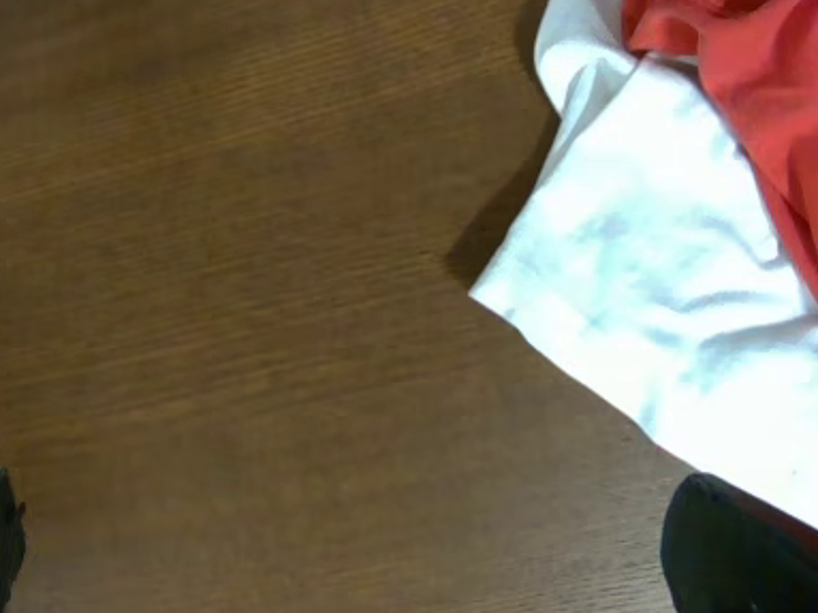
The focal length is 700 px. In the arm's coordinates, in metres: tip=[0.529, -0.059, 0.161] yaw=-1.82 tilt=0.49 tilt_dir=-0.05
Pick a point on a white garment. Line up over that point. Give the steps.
White garment: at (639, 276)
Going straight down, the gripper lands at: (391, 367)
Error right in the picture ≈ 0.085 m
Error up in the picture ≈ 0.033 m
Picture right, in the arm's axes = (cos(yaw), sin(yaw)) = (cos(-1.82), sin(-1.82)) = (-0.247, -0.969)
Picture up, in the arm's axes = (-sin(yaw), cos(yaw)) = (0.969, -0.247)
Move = error right × picture right + error up × picture up = 0.085 × (-0.247, -0.969) + 0.033 × (0.969, -0.247) = (0.011, -0.091) m
New position = tip + move = (0.529, -0.059) + (0.011, -0.091) = (0.540, -0.150) m
Length of the move = √(0.011² + (-0.091)²) = 0.092 m
Lined up before moving (within 0.02 m)? 0.092 ≥ 0.02, so no
